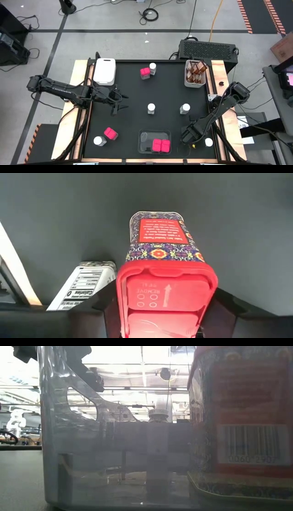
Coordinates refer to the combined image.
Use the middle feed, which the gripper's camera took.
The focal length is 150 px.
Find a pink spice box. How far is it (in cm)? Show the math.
Location: (161, 265)
Endpoints: (117, 274), (216, 274)
Apparent size = 216 − 117 = 99 px
Real size ≈ 4.3 cm
Distance from the camera = focal length × real size / apparent size = 150 × 4.3 / 99 = 6.5 cm
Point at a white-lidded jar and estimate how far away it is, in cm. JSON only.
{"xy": [84, 288], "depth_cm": 12.6}
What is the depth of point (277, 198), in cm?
11.7
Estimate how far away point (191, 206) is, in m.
0.124
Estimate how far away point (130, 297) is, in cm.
6.9
